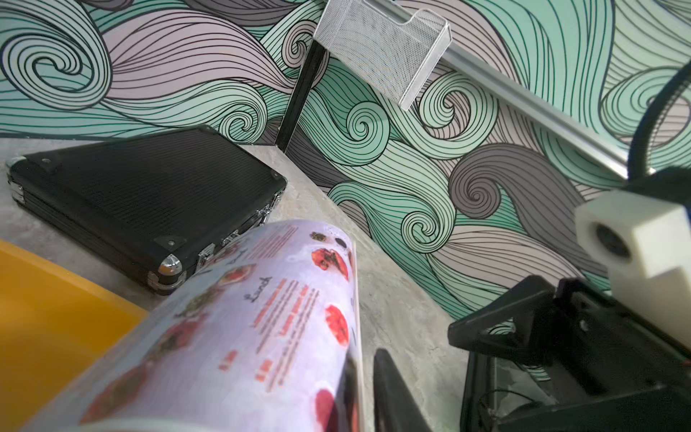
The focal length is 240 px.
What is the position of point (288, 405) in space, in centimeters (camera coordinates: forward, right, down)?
(6.0, -1.3, 4.3)

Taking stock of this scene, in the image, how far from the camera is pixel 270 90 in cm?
64.0

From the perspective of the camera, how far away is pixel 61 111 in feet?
1.27

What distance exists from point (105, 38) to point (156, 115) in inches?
5.28

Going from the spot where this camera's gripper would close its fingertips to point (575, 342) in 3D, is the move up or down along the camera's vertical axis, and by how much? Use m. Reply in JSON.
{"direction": "down", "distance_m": 0.025}

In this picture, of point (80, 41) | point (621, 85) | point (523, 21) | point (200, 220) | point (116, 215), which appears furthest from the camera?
point (523, 21)

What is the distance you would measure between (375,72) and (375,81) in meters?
0.02

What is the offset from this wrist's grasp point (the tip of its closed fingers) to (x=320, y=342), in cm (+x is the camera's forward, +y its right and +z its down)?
(-1.4, -0.7, -1.2)

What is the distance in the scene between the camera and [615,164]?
15.94 inches

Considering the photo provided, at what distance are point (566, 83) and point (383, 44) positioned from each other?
34.1 cm

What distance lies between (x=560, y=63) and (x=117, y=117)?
0.81m

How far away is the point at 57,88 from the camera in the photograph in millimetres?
370

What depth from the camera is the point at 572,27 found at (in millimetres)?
415

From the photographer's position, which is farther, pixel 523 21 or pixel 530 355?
pixel 523 21

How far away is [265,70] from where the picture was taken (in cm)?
59.5

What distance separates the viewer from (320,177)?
0.73 metres

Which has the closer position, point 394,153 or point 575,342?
point 575,342

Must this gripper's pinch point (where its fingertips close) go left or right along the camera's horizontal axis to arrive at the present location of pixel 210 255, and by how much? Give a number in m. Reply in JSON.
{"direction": "left", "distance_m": 0.168}

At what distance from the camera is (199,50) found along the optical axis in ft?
1.55

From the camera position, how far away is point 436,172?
0.57 m

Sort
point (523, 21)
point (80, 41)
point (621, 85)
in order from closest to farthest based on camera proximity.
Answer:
point (80, 41) < point (621, 85) < point (523, 21)

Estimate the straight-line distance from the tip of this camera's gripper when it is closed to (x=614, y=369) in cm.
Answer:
16.3

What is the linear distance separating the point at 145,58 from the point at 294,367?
573 mm

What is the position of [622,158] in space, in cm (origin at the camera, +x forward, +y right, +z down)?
(39.9, 46.5, -9.6)

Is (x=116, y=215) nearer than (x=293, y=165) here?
Yes

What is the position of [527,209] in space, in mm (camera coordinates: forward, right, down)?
(502, 387, -21)

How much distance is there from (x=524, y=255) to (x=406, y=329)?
0.30 meters
